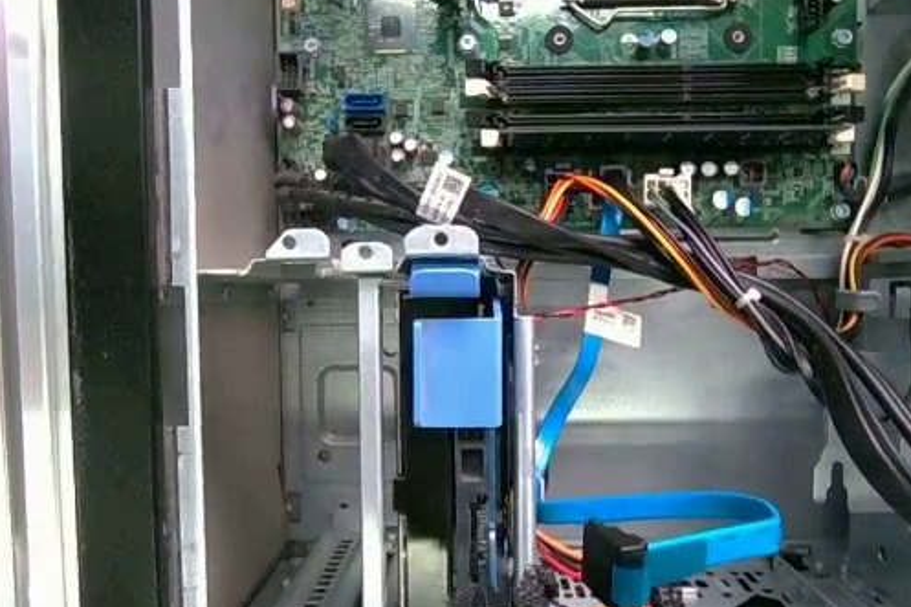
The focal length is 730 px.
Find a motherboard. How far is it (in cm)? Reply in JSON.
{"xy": [653, 37], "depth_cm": 30.0}
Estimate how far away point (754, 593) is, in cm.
29.6
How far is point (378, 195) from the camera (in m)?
0.257
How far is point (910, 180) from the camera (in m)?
0.312
